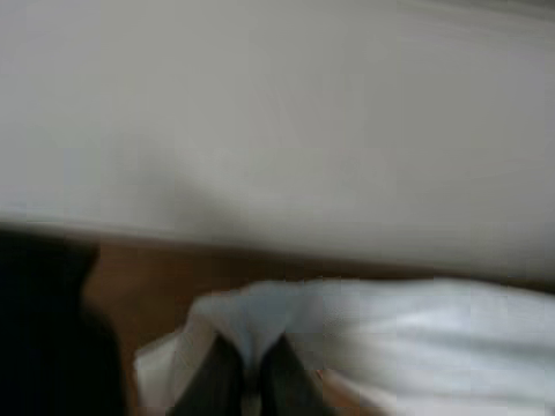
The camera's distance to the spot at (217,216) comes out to 0.515 m.
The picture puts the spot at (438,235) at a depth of 0.567 m.
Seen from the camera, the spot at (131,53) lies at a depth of 0.341 m.
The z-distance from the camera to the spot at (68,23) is 0.318 m.
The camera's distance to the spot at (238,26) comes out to 0.330 m.
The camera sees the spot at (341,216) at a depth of 0.525 m.
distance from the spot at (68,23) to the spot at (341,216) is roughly 0.384 m
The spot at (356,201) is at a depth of 0.503 m.
